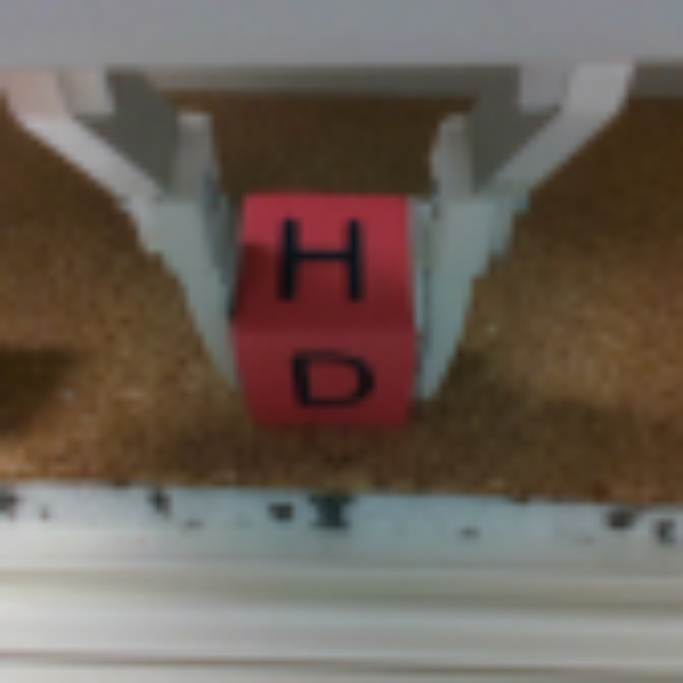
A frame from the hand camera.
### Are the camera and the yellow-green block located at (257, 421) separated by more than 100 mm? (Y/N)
Not found

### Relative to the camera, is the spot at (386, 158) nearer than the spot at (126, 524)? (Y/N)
N

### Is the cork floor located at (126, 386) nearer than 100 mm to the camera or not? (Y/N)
N

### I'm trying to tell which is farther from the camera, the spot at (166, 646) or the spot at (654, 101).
The spot at (654, 101)

